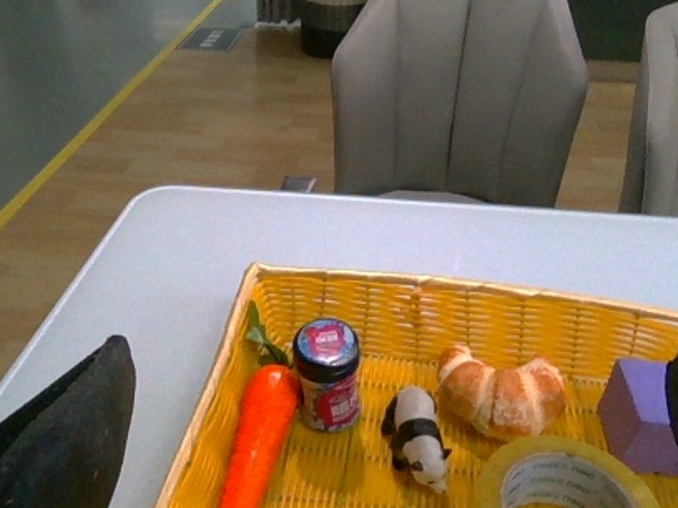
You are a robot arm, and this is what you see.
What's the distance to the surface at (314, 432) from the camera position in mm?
503 mm
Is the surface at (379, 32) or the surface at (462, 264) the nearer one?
the surface at (462, 264)
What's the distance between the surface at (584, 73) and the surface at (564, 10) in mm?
103 mm
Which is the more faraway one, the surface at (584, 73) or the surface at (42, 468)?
the surface at (584, 73)
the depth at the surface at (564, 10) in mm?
1010 mm
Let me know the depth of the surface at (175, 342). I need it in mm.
608 mm
